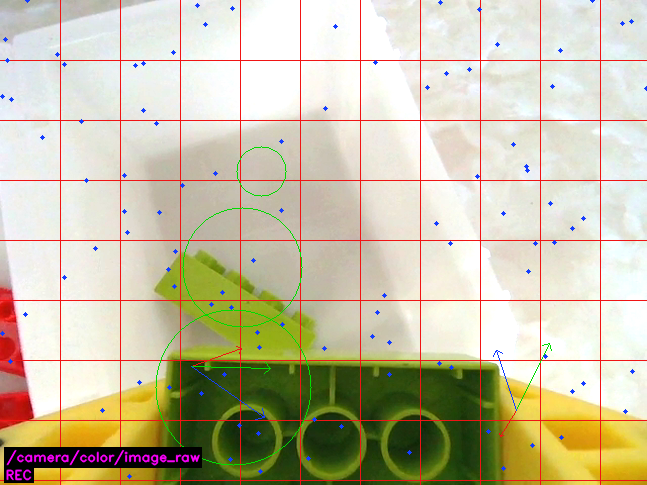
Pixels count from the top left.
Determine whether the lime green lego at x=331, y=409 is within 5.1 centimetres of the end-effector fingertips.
Yes
